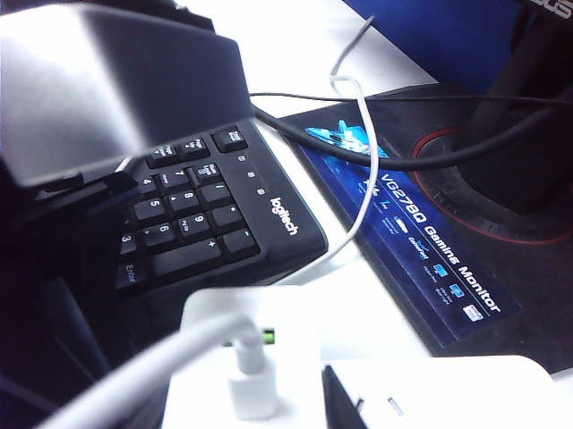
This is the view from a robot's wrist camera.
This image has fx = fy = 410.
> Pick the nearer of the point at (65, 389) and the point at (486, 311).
Should be the point at (65, 389).
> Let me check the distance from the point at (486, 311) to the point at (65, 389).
Just about 20.8 cm.
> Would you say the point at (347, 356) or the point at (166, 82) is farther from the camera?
The point at (347, 356), I'd say.
